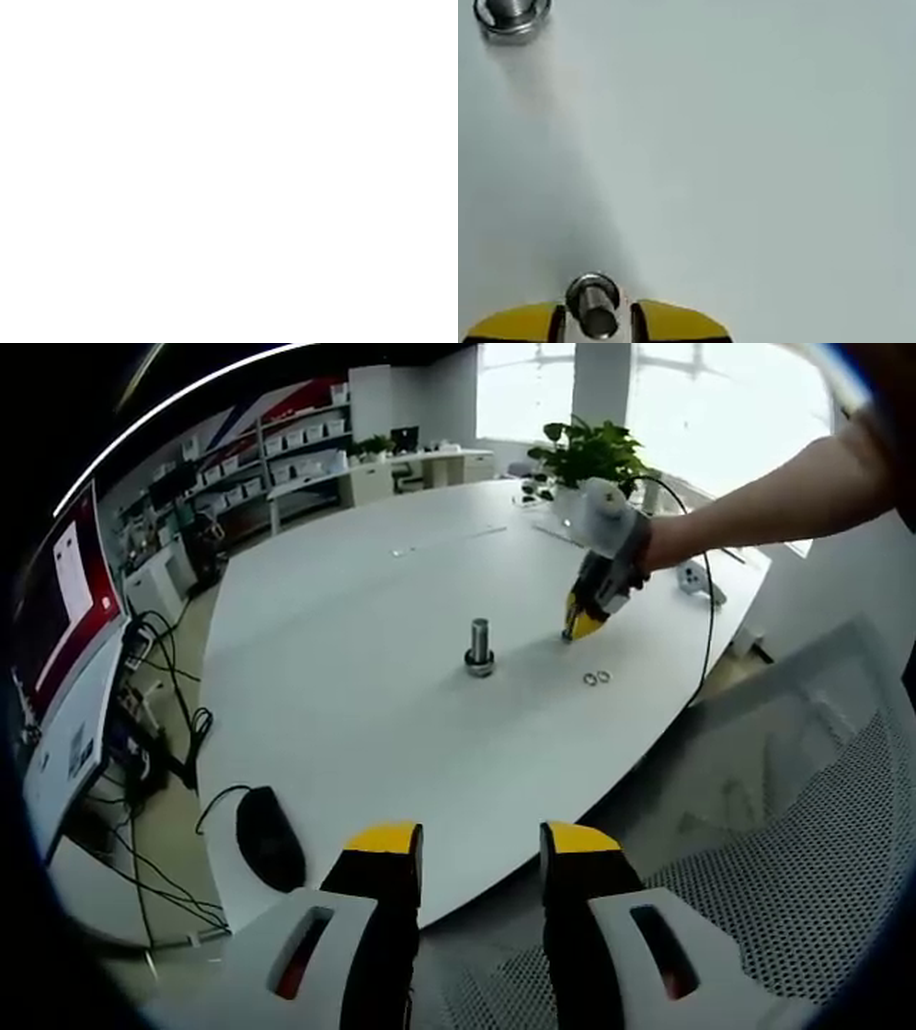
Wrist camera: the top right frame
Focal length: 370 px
<question>Is the camera closer to the surface at [700, 173] than to the white tabletop at pixel [784, 77]?
[A] No
[B] Yes</question>
<answer>[B]</answer>
<question>Camera-to-surface at [823, 127] range?
[A] 0.126 meters
[B] 0.274 meters
[C] 0.186 meters</question>
<answer>[C]</answer>
<question>How far off is the surface at [812, 210] from the white tabletop at pixel [784, 77]?
[A] 0.045 meters
[B] 0.029 meters
[C] 0.069 meters
[D] 0.019 meters</question>
<answer>[C]</answer>
<question>Checking: how far is the surface at [816, 215] from my camera right now?
[A] 0.302 meters
[B] 0.924 meters
[C] 0.528 meters
[D] 0.172 meters</question>
<answer>[D]</answer>
<question>Please give distance of the surface at [816, 215] from the surface at [620, 128].
[A] 0.332 meters
[B] 0.152 meters
[C] 0.224 meters
[D] 0.102 meters</question>
<answer>[D]</answer>
<question>I'd like the distance from the camera to the surface at [538, 39].
[A] 0.081 meters
[B] 0.291 meters
[C] 0.550 meters
[D] 0.154 meters</question>
<answer>[D]</answer>
